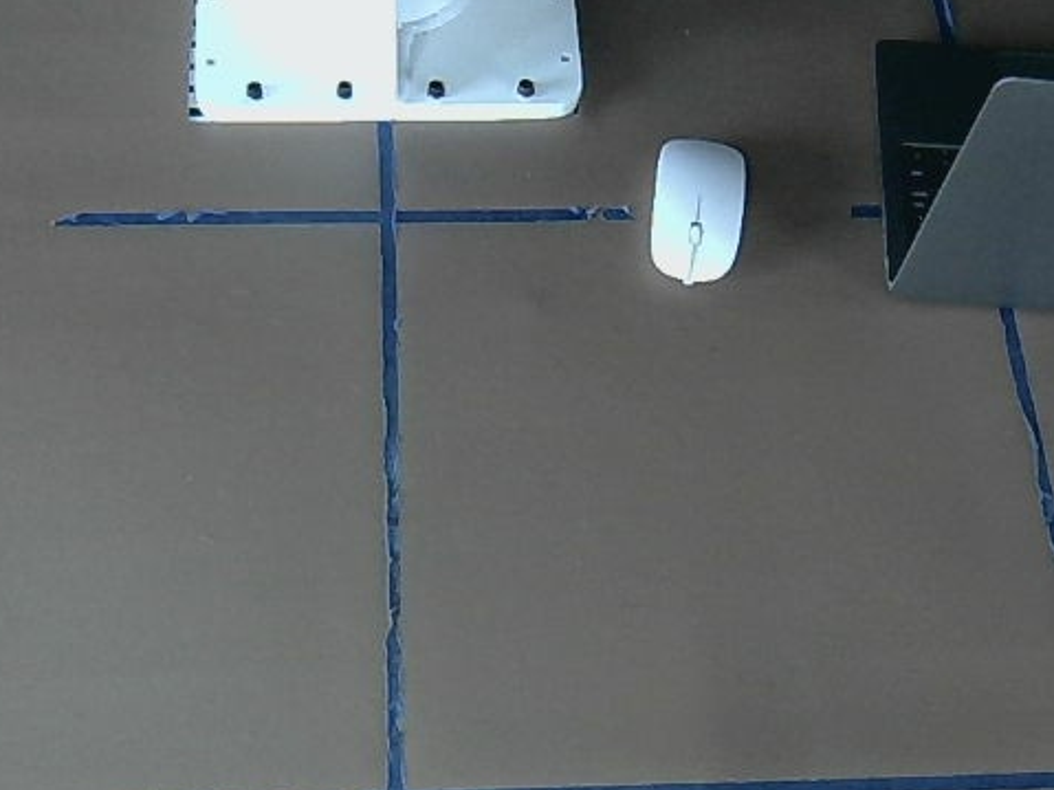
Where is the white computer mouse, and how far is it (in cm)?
(696, 234), 97.2 cm
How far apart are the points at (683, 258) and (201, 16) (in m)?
0.39
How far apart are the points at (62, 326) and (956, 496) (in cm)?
56.5
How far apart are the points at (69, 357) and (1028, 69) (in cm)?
69.1
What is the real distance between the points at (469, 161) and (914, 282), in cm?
30.3
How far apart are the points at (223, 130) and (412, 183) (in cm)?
13.2
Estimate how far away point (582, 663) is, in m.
0.88
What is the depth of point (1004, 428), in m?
0.95
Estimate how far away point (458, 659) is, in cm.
87.5
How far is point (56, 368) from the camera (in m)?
0.94
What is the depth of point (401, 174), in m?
1.01
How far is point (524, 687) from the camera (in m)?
0.86
